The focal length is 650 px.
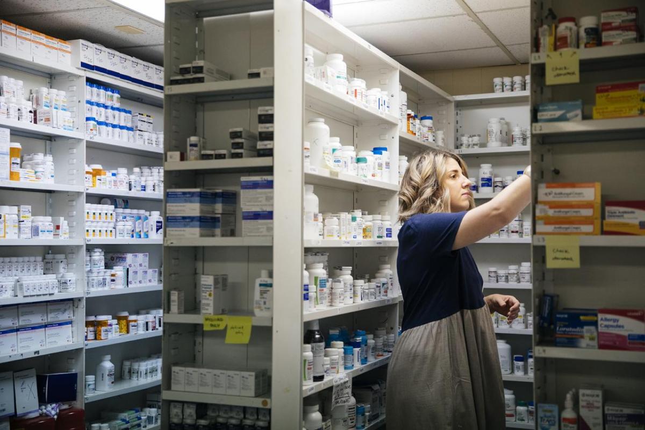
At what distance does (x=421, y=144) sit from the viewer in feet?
17.2

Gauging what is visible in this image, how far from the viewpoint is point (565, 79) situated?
239 cm

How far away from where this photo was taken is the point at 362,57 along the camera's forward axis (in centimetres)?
441

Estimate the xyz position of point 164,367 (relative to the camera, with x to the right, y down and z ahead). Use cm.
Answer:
(-79, 76, 325)

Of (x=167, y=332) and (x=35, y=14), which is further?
(x=35, y=14)

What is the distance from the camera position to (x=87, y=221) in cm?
520

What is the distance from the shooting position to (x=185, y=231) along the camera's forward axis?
3176 millimetres

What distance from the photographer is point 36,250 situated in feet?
17.0

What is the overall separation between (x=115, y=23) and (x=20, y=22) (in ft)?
2.45

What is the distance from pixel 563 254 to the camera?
239 cm

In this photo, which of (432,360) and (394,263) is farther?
(394,263)

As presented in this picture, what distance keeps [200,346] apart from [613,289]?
2000 mm

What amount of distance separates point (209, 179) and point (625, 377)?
2153mm

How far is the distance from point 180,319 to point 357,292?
1.19 m

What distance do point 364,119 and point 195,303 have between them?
1.85 metres

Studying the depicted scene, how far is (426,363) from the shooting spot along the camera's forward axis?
10.3 ft

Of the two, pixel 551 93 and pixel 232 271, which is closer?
pixel 551 93

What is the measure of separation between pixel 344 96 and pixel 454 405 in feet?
5.81

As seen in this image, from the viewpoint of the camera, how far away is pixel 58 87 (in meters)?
5.27

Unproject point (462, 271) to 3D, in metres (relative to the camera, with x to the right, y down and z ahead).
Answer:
(0.71, 0.28, 3.30)

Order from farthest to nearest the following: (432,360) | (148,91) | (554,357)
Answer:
(148,91) → (432,360) → (554,357)

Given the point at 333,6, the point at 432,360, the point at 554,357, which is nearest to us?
the point at 554,357

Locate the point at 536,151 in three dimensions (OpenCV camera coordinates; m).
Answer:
(0.86, -0.26, 2.61)
